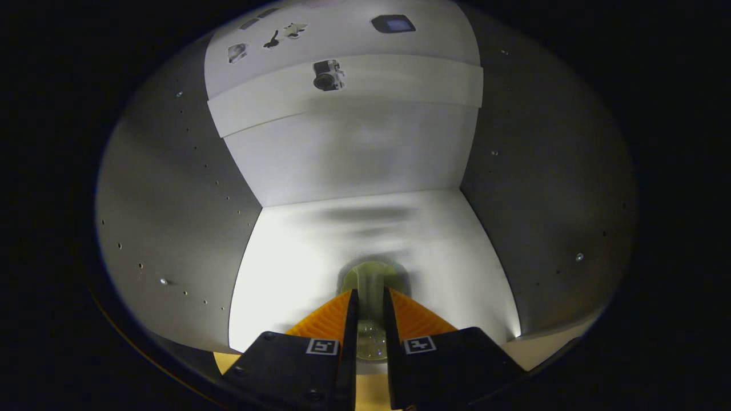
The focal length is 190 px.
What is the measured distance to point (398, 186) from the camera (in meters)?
0.289

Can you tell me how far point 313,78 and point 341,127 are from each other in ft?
0.267

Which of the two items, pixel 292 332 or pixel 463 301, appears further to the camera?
pixel 463 301

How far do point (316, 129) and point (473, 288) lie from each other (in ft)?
0.925

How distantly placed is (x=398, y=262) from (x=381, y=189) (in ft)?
0.457

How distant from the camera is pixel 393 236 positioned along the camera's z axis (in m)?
0.235

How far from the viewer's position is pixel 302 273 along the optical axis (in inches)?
7.98

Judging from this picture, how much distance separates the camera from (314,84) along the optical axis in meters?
0.154

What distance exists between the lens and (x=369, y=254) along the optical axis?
217mm

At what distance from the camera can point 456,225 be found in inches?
9.37

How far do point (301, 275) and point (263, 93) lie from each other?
25.7 cm

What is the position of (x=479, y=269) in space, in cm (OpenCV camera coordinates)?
(12.9, 7.6, 18.6)

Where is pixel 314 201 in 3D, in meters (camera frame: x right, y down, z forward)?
(-0.092, -0.021, 0.299)

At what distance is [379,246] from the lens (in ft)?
0.737

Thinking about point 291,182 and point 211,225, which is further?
point 291,182

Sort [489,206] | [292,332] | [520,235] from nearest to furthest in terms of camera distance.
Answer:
[292,332] < [520,235] < [489,206]

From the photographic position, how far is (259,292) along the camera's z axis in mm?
181
